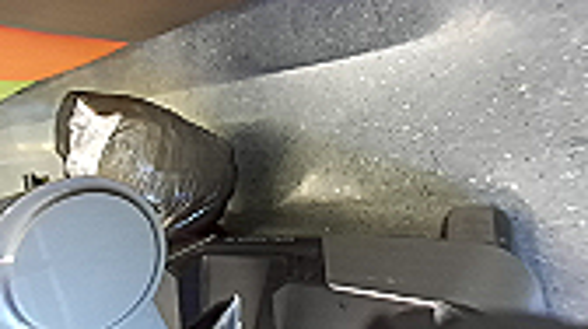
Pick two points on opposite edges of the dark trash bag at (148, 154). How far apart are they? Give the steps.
True size ≈ 31.5 cm
Edges: (68, 95), (222, 209)
Apparent size = √((222 - 68)² + (209 - 95)²) = 192 px
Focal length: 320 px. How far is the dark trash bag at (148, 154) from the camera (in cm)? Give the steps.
Distance = focal length × true size / apparent size = 320 × 31.5 / 192 = 52.5 cm
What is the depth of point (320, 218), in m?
0.625
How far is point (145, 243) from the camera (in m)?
0.265
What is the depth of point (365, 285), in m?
0.304
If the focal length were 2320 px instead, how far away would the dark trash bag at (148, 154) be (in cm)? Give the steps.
Distance = focal length × true size / apparent size = 2320 × 31.5 / 192 = 380.6 cm
